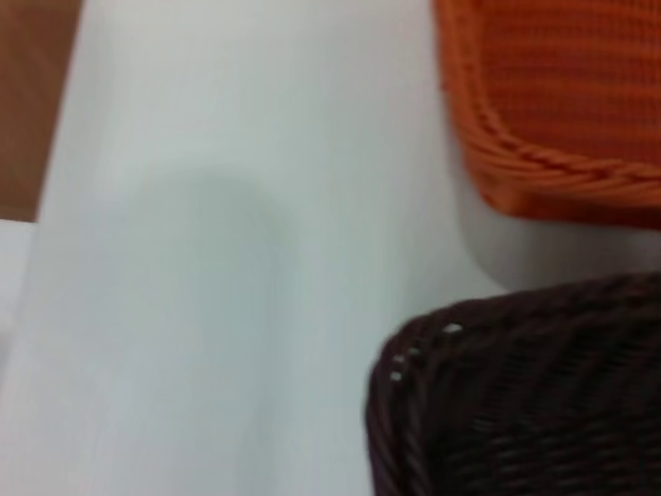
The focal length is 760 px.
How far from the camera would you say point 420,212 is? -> 0.348 m
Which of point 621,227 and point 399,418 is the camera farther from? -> point 621,227
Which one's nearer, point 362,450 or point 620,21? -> point 362,450
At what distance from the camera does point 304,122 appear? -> 0.357 m
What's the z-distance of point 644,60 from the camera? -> 0.389 m
